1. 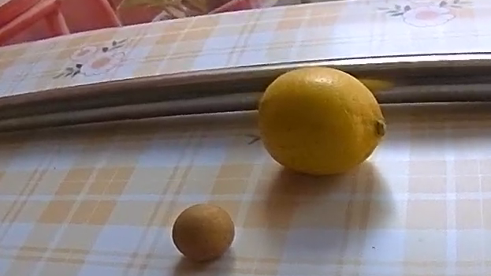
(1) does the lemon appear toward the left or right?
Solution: Right.
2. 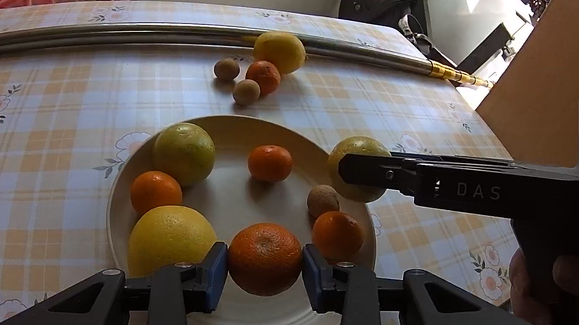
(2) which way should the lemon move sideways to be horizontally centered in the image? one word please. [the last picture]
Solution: Right.
